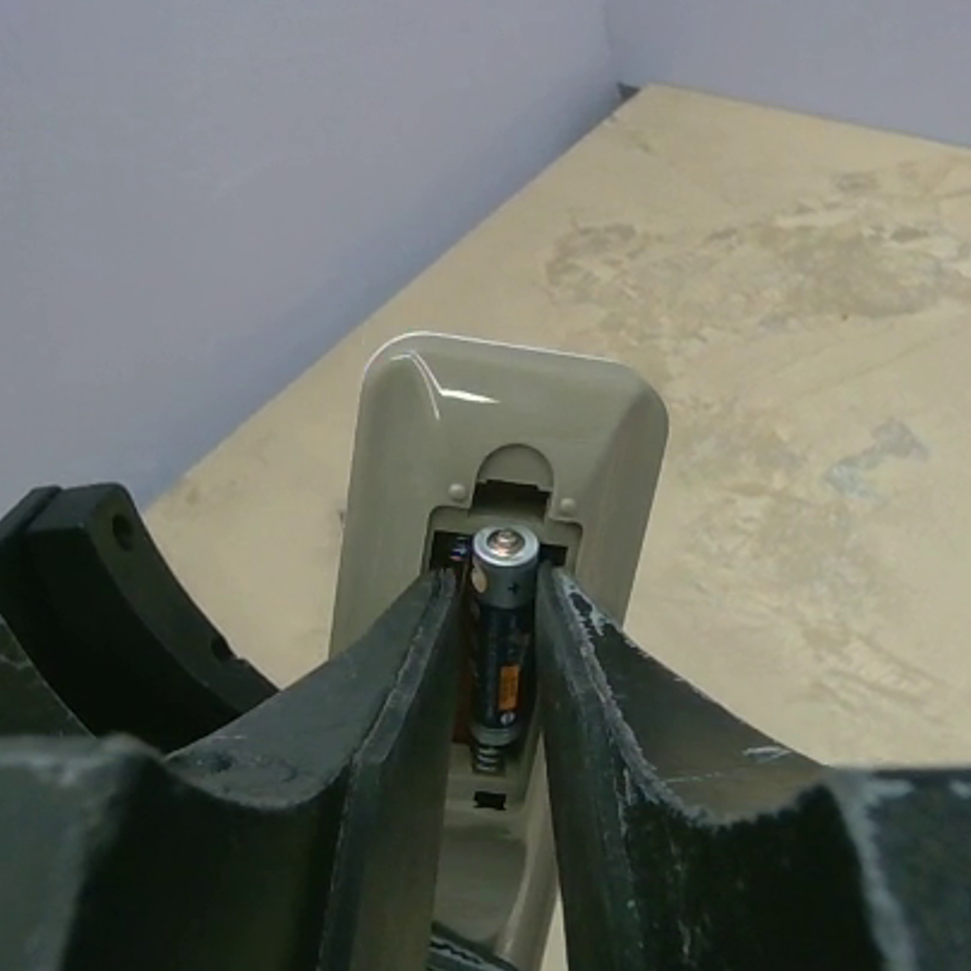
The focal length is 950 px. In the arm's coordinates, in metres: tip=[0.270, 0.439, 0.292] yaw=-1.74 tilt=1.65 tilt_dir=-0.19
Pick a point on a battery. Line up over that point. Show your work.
Battery: pixel (504, 555)
Going straight down, the gripper lands at: (489, 588)
Gap right in the image ≈ 0.006 m
Gap up in the image ≈ -0.003 m
Image right, in the arm's axes = (cos(yaw), sin(yaw)) = (cos(-1.74), sin(-1.74)) = (-0.168, -0.986)
Image up, in the arm's axes = (-sin(yaw), cos(yaw)) = (0.986, -0.168)
Move = gap right × image right + gap up × image up = 0.006 × (-0.168, -0.986) + (-0.003) × (0.986, -0.168) = (-0.004, -0.005) m
Goal = tip + move = (0.270, 0.439) + (-0.004, -0.005) = (0.266, 0.434) m
Distance to move = √((-0.004)² + (-0.005)²) = 0.006 m
Lined up to begin with (within 0.02 m)? 0.006 < 0.02, so yes
